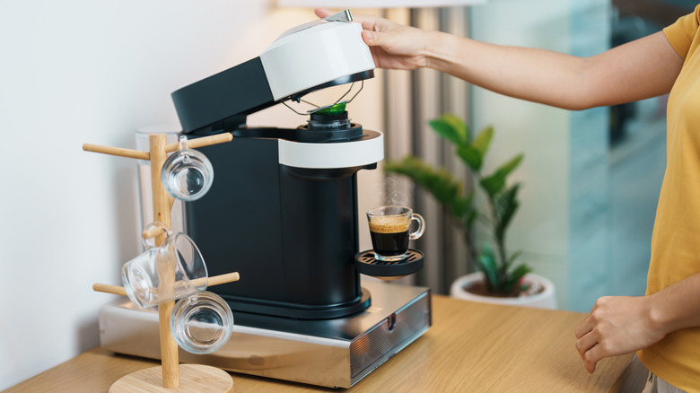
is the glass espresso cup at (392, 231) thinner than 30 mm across nope
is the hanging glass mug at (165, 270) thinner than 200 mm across yep
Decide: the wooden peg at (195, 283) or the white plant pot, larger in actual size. white plant pot
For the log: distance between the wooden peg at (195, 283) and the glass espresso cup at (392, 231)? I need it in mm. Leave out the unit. 230
